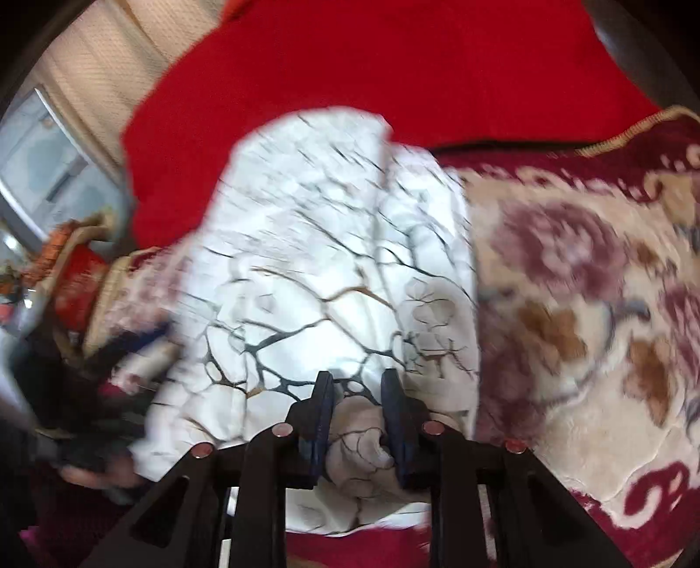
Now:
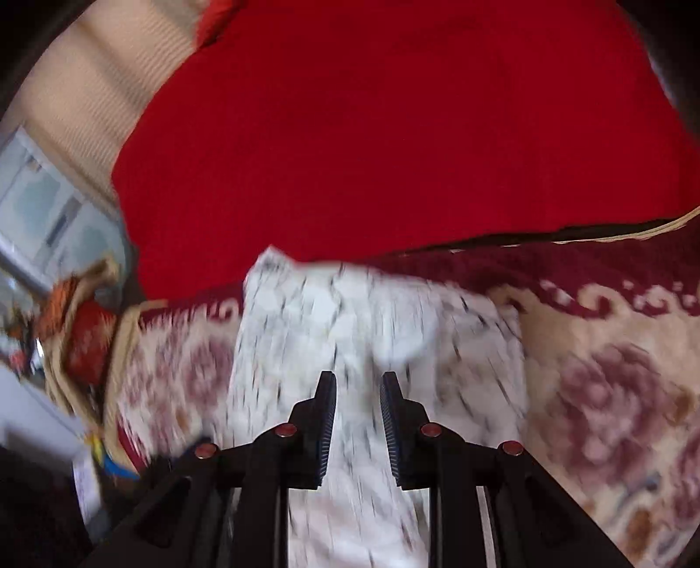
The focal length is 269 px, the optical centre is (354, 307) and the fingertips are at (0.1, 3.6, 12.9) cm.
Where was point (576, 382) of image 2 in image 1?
[519, 216]
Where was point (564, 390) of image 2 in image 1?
[508, 218]
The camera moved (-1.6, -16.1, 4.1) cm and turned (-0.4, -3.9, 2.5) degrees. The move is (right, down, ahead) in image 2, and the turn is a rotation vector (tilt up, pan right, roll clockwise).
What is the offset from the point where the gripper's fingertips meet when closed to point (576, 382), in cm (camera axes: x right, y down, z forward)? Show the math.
In image 1: (519, 216)
Lens distortion: too large to triangulate
Estimated depth: about 16.0 cm
Right of the camera: about 18.6 cm
Down from the camera: about 6.3 cm
From the fingertips = (right, down, depth) - fingertips = (18.6, 6.3, 16.0) - (0.1, 3.6, 12.9) = (18.5, 2.7, 3.1) cm
Would the fingertips close on that exact spot? no
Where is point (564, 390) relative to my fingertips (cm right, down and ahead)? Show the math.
In image 1: (508, 218)
Lens distortion: too large to triangulate
Estimated depth: about 16.4 cm
Right of the camera: about 17.4 cm
Down from the camera: about 6.9 cm
From the fingertips = (right, down, depth) - fingertips = (17.4, 6.9, 16.4) - (0.1, 3.6, 12.9) = (17.3, 3.3, 3.5) cm
Would the fingertips close on that exact spot? no
